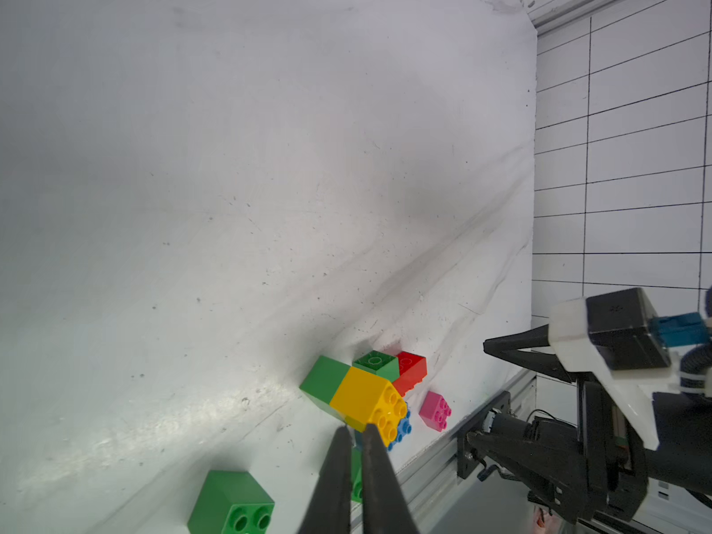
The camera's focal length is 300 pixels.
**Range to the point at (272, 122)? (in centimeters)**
Approximately 22.2cm.

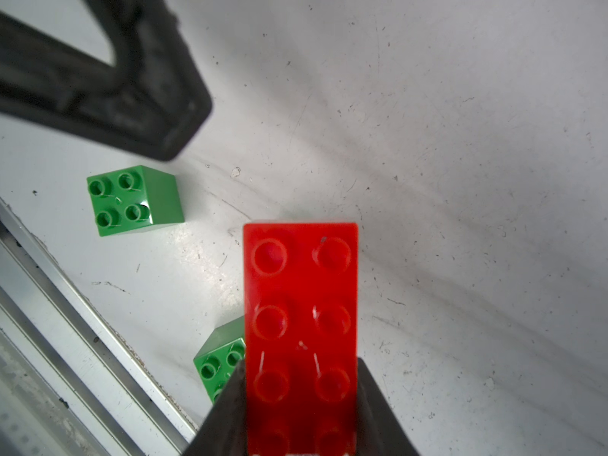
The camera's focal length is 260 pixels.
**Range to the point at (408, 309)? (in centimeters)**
Approximately 18.4cm.

